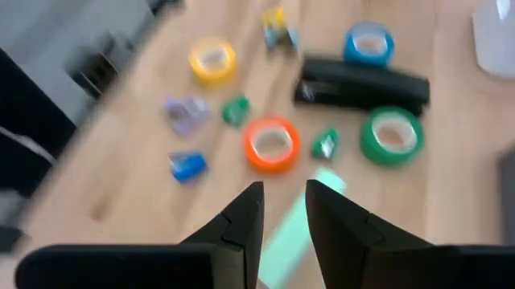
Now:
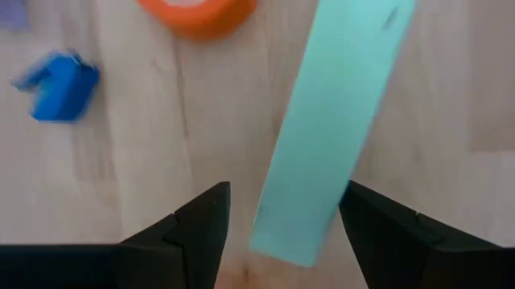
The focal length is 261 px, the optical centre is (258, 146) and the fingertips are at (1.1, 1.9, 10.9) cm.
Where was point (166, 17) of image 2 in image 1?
[251, 159]
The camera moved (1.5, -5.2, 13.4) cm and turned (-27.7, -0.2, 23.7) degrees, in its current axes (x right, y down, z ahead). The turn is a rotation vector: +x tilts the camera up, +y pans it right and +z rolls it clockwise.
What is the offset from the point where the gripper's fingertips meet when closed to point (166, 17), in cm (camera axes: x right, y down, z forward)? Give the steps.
Match in image 1: (251, 159)
Lens distortion: small
With the camera's turn undone = (251, 159) rotated by (27.7, 0.2, -23.7) degrees = (230, 31)
Disparity in x = 230 − 166 = 64 px
Pixels from centre = 230 − 258 = -28 px
Depth = (focal length × move right − pixels from centre × move ahead) ÷ disparity = (261 × 1.5 − (-28) × 13.4) ÷ 64 = (391.5 − (-375.2)) ÷ 64 = 766.7 ÷ 64 = 12.0 cm
Right of the camera = (x − centre x) × depth ÷ focal length = (166 − 258) × 12.0 ÷ 261 = -4.2 cm
Down from the camera = (y − centre y) × depth ÷ focal length = (17 − 146) × 12.0 ÷ 261 = -5.9 cm
From the fingertips = (right, down, depth) − fingertips = (-4.2, -5.9, 12.0) − (1.1, 1.9, 10.9) = (-5.3, -7.8, 1.1) cm
Between the fingers? no
